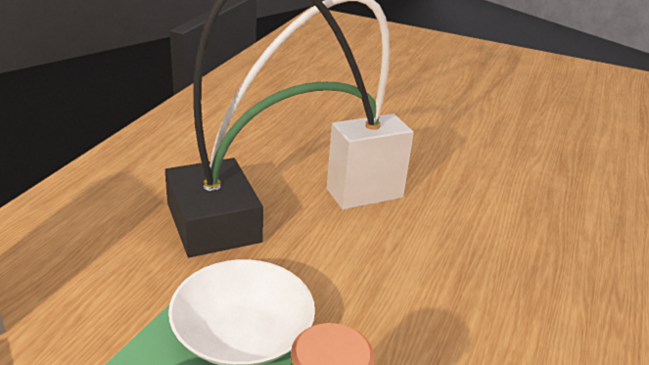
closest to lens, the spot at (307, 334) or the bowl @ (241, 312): The spot at (307, 334).
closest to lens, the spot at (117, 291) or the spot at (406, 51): The spot at (117, 291).
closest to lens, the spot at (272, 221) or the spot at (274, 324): The spot at (274, 324).
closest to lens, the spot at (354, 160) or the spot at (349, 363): The spot at (349, 363).
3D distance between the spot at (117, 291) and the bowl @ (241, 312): 14 cm.
